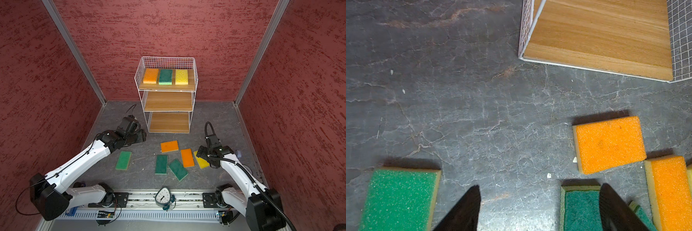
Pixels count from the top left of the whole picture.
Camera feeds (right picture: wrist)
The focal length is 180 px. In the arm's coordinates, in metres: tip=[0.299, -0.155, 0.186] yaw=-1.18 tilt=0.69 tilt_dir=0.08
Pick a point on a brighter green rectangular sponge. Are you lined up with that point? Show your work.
Brighter green rectangular sponge: at (397, 210)
Going straight down, the gripper lands at: (508, 153)
Gap right in the image: about -0.128 m
Gap up in the image: about -0.052 m
Image right, in the arm's axes = (cos(yaw), sin(yaw)) = (cos(-1.18), sin(-1.18)) = (0.381, -0.925)
Image up, in the arm's axes = (-sin(yaw), cos(yaw)) = (0.925, 0.381)
Move = gap right * image right + gap up * image up = -0.128 * (0.381, -0.925) + (-0.052) * (0.925, 0.381) = (-0.097, 0.099) m
Goal = tip + move = (0.299, -0.155) + (-0.097, 0.099) = (0.202, -0.056) m
Length of the move = sqrt((-0.097)^2 + 0.099^2) = 0.139 m
Lined up (within 0.02 m)? 0.139 >= 0.02, so no
